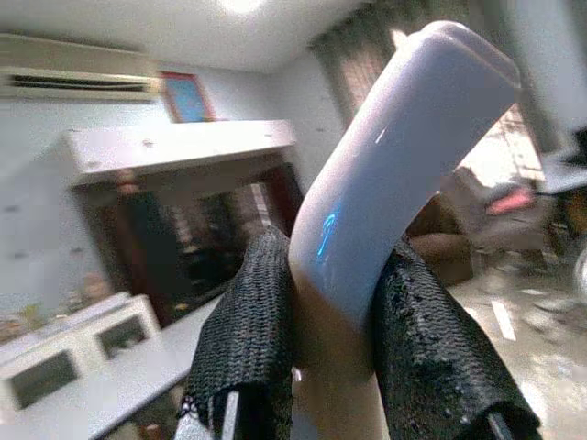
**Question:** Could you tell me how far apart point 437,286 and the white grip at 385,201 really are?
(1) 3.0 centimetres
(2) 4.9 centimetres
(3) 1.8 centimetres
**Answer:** (3)

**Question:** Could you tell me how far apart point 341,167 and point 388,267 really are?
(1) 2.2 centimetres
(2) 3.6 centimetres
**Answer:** (1)

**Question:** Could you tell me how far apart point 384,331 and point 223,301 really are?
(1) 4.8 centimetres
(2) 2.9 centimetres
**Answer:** (2)

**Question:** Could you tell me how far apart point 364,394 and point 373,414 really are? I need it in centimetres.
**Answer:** 0.7 centimetres

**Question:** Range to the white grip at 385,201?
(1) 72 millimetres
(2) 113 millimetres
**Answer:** (1)

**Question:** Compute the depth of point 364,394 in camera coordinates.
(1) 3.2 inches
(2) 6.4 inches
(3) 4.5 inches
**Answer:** (1)

